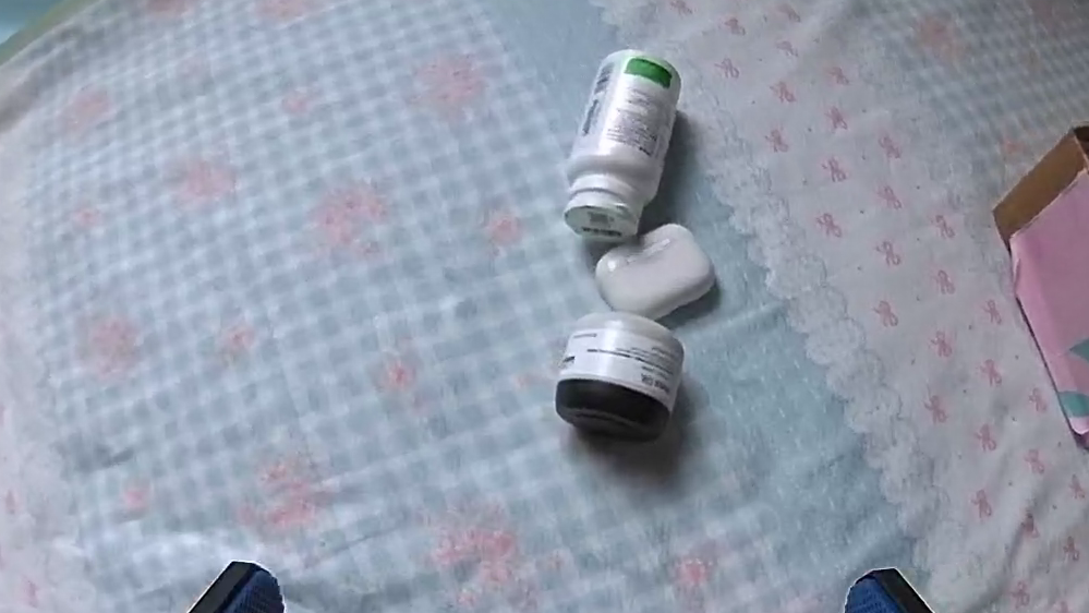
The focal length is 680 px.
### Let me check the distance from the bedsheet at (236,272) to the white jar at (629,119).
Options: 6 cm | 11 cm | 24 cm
24 cm

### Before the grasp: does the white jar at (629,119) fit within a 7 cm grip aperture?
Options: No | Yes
Yes

